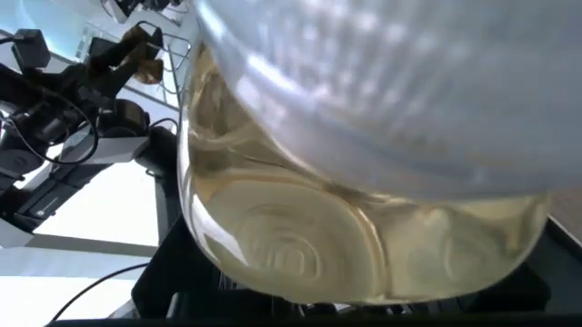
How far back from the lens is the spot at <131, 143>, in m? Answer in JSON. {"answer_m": 0.475}
